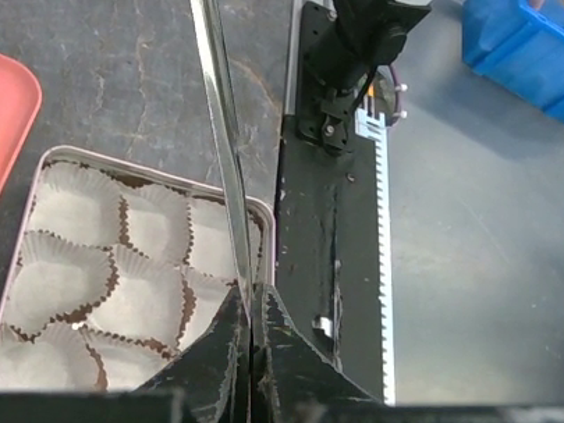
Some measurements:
In the real scene, point [280, 25] and point [166, 13] are separated by 13.8 cm, point to point.
For point [166, 13] versus point [507, 244], the deeper object is point [507, 244].
Taking depth into account, point [195, 50] and point [507, 244] are 42.3 cm apart.
Relative to point [3, 386], point [280, 25] is further back by 29.6 cm.
